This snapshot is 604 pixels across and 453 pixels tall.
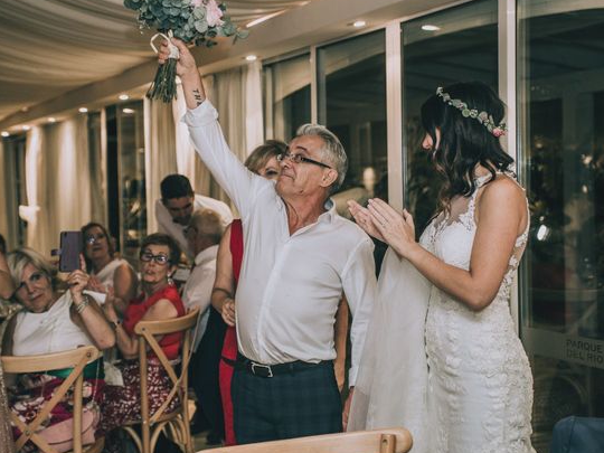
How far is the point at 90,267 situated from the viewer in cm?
537

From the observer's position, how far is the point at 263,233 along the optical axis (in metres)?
2.63

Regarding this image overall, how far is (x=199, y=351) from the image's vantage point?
174 inches

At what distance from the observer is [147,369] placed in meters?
3.84

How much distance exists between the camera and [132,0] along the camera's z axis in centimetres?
250

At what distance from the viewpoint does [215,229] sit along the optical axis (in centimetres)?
457

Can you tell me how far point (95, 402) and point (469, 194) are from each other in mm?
2033

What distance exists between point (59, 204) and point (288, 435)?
8218 mm

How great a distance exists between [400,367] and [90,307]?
157 centimetres

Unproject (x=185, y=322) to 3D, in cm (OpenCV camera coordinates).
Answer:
(-58, 48, 379)

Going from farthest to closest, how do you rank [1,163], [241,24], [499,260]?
[1,163], [241,24], [499,260]

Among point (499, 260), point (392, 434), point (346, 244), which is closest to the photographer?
point (392, 434)

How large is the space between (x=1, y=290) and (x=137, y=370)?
1035mm

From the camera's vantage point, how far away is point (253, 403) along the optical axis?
2.57 m

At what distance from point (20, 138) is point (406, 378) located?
10.7 meters

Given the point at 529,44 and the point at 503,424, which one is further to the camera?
the point at 529,44

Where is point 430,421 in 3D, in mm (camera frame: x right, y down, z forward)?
(413, 628, 2484)

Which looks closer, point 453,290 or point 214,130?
point 453,290

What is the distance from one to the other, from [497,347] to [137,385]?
2.24m

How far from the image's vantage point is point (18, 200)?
12.3 meters

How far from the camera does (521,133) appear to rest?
152 inches

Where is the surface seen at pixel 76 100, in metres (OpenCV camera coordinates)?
(-2.56, -1.44, 8.61)

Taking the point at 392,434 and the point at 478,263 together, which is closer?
the point at 392,434
